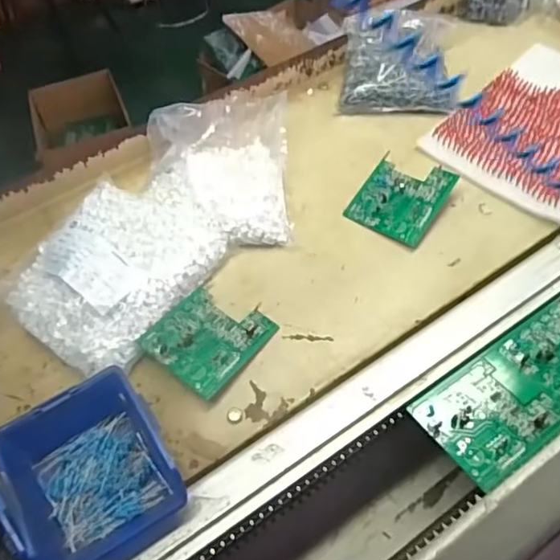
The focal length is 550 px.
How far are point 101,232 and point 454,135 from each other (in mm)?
446

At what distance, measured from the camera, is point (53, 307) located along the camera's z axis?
0.553 meters

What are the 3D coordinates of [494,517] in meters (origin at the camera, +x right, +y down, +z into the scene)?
(0.166, 0.185, 0.430)

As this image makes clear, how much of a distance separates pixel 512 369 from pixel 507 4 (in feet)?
1.972

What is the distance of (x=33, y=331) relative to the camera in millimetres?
549

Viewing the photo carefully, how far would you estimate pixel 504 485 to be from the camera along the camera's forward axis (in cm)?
44.6

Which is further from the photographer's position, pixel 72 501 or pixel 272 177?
pixel 272 177

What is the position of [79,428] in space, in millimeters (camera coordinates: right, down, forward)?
(-178, 132, 490)

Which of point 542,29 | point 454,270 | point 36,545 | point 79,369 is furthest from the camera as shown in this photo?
point 542,29

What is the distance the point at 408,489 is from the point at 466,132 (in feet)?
1.439

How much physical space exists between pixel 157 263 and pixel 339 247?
201mm

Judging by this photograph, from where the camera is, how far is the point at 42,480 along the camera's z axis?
467 mm

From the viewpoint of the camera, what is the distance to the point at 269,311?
0.577 m

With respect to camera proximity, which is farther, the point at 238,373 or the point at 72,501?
the point at 238,373

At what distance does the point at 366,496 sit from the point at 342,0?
1.669 metres

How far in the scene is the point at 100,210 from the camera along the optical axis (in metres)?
0.601

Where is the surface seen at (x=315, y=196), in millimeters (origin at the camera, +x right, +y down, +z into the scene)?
(41, -100, 666)

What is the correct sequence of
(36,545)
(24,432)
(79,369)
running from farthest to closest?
(79,369) > (24,432) > (36,545)

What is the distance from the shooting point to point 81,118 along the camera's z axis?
147.4 cm

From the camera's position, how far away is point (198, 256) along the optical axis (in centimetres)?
58.7

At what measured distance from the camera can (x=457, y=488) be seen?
0.548 metres

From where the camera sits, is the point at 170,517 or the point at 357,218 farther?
the point at 357,218

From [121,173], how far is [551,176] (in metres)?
0.517
